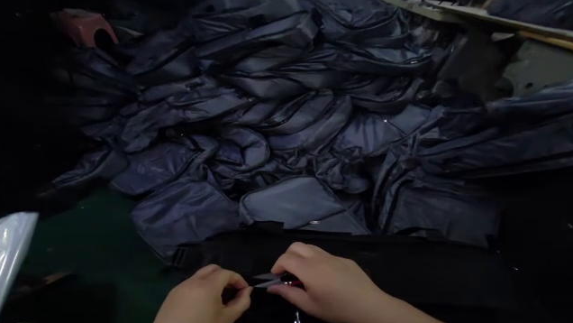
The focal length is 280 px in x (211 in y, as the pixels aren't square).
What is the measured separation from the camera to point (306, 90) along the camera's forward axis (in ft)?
3.77

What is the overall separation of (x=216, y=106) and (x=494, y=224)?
3.654ft

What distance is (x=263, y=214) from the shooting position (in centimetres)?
87.6

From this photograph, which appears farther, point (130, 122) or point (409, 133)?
point (130, 122)

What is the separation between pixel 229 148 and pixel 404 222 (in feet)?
2.48

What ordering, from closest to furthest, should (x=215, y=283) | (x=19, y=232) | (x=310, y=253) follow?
(x=215, y=283)
(x=310, y=253)
(x=19, y=232)

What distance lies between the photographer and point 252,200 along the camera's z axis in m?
0.92

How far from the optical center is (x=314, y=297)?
0.885ft

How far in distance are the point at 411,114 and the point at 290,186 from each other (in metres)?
0.68

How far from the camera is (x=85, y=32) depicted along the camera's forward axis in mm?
1706

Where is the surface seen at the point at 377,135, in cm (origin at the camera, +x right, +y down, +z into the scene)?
(36.6, -13.1, 118.7)

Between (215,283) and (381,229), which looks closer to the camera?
(215,283)

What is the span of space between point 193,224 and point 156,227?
0.384 ft

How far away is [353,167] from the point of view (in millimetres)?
1114

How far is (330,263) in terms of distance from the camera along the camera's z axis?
29.4cm

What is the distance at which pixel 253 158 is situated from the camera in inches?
42.27

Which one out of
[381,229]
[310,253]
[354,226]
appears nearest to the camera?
[310,253]

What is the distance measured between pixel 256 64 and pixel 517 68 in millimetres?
971

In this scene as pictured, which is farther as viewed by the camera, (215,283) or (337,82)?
(337,82)

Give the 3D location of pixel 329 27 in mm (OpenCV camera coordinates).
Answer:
(164, -675, 1184)

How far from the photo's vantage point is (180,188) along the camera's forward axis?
102.5 centimetres

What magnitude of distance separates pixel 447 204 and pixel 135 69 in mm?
1438

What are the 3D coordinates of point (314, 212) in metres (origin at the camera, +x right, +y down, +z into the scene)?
(0.088, 0.220, 0.902)
